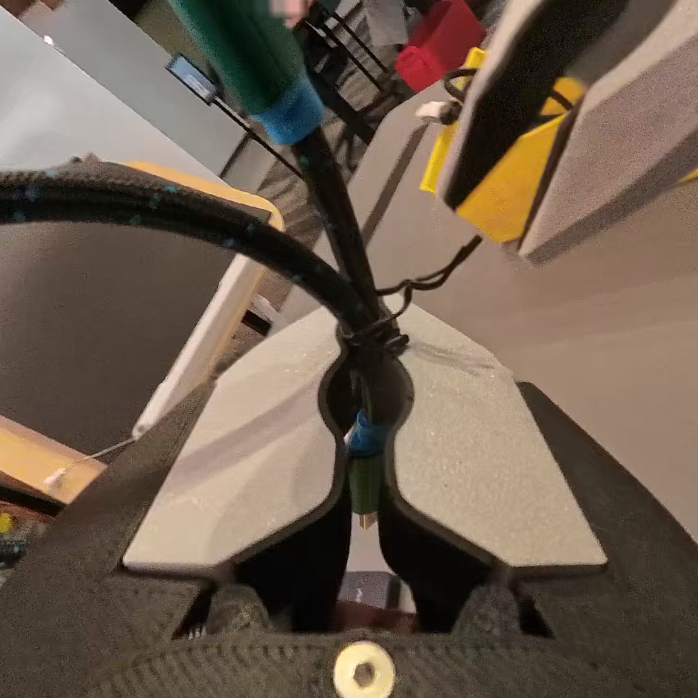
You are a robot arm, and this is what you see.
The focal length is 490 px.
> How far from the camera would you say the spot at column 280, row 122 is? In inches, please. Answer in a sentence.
It's roughly 2.8 inches from the lens.
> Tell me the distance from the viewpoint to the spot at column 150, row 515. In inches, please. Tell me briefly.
Looks like 2.8 inches.
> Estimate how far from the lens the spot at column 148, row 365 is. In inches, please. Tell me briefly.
Approximately 17.8 inches.
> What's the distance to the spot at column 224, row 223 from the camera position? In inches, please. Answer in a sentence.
It's about 3.0 inches away.
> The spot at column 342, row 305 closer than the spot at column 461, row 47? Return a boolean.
True
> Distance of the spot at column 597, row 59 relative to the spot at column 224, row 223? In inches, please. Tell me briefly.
Best guess: 3.6 inches.
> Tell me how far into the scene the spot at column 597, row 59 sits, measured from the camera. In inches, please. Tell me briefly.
Roughly 4.1 inches.
